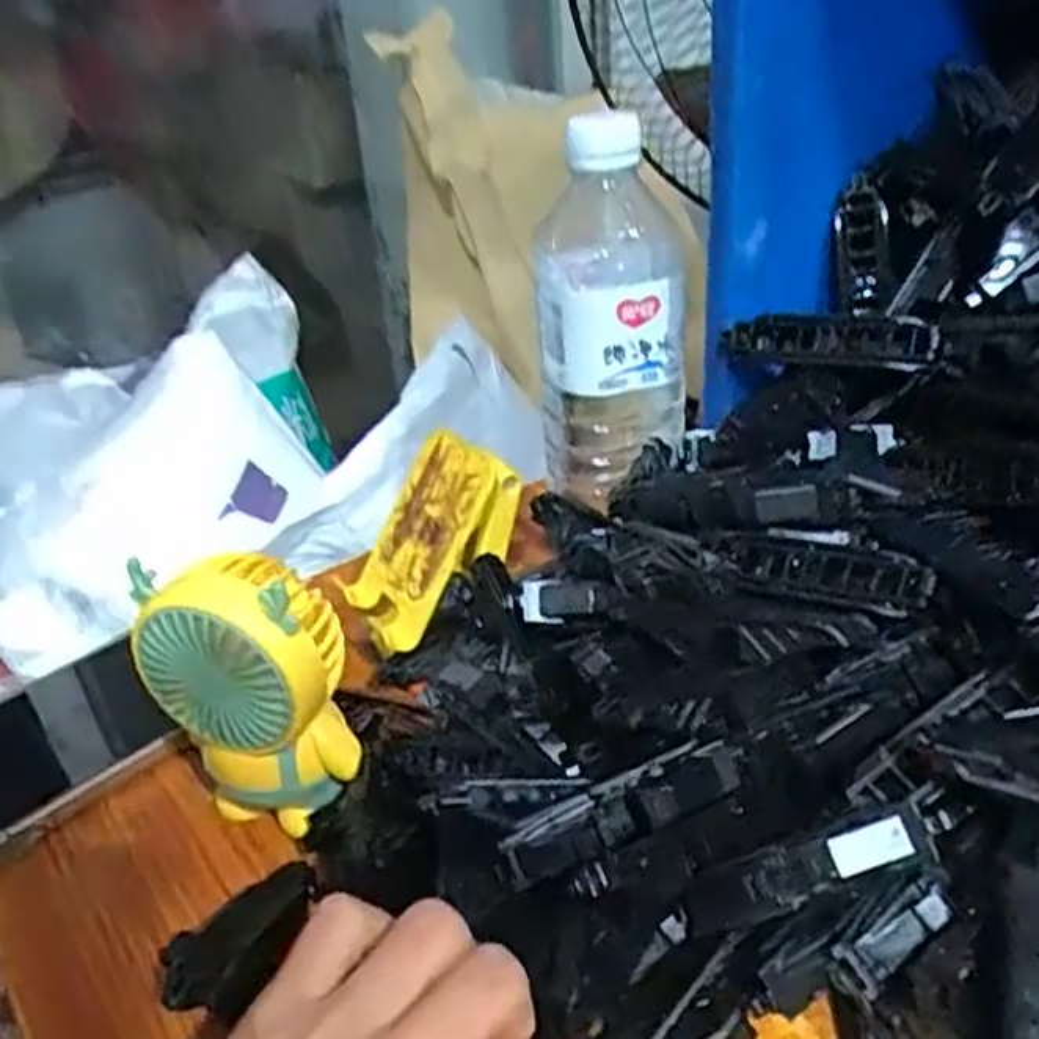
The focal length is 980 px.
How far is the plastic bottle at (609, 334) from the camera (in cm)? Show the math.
Endpoints: (604, 111), (604, 510)
Actual size ~ 18.2 cm
Apparent size = 510 - 111 = 399 px
Depth = focal length * actual size / apparent size = 980 * 18.2 / 399 = 44.7 cm
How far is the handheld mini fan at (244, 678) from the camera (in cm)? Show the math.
Endpoints: (244, 552), (244, 821)
Actual size ~ 9.5 cm
Apparent size = 821 - 552 = 269 px
Depth = focal length * actual size / apparent size = 980 * 9.5 / 269 = 34.6 cm
